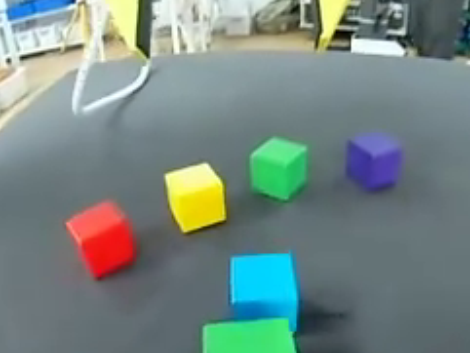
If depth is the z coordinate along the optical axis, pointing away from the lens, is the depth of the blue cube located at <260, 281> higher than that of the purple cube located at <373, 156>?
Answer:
no
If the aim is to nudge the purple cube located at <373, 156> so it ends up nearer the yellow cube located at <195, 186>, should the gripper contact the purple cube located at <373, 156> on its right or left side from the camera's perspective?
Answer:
right
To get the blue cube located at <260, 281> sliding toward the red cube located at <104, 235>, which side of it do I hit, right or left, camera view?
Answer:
right
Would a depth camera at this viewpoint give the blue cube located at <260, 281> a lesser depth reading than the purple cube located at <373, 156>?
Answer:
yes
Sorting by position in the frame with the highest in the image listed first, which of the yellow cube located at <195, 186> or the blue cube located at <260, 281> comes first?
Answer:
the yellow cube
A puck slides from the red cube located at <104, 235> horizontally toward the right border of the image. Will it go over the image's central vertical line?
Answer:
yes
